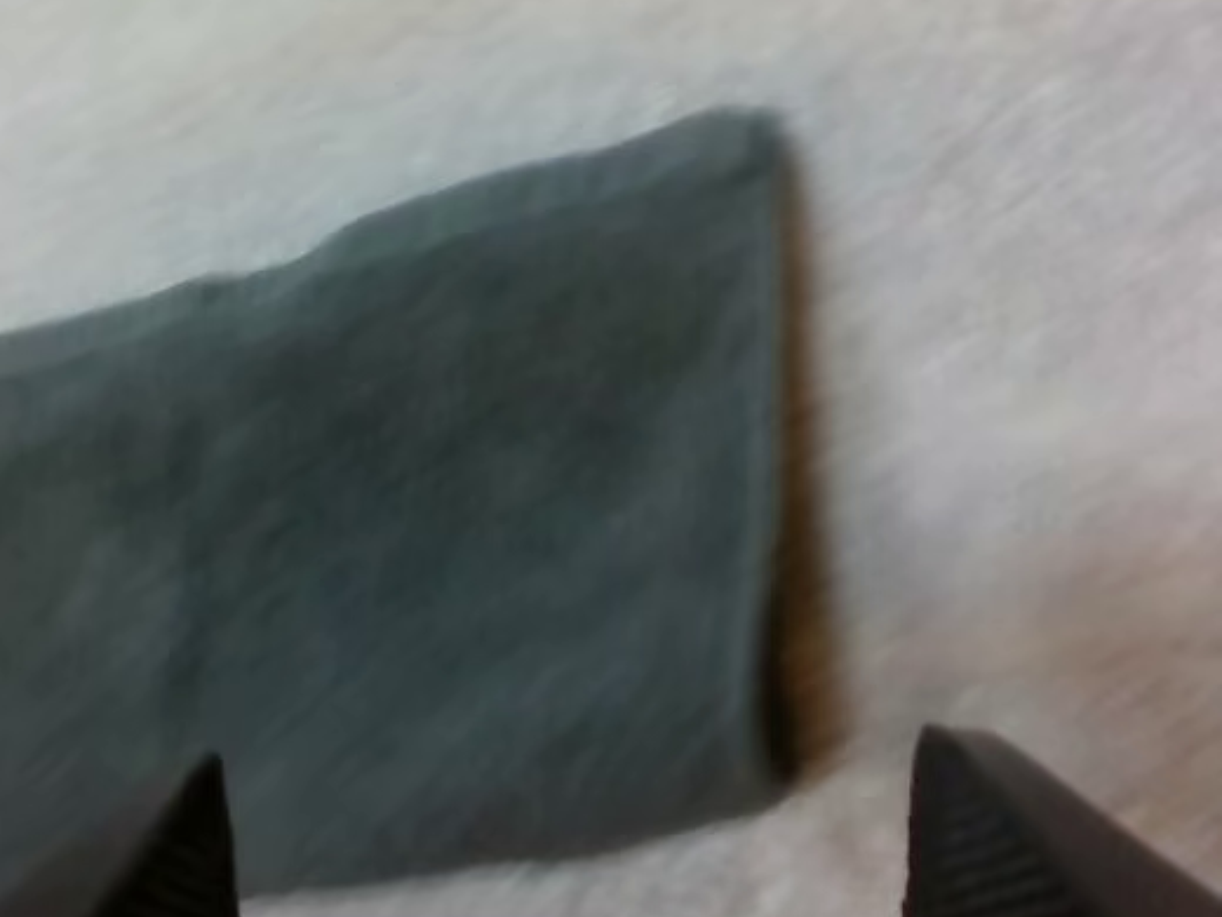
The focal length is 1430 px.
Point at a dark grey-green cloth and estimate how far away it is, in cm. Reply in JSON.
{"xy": [393, 520], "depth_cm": 32.6}
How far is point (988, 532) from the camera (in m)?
0.265
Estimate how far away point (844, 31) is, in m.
0.300
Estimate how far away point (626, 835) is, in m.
0.282
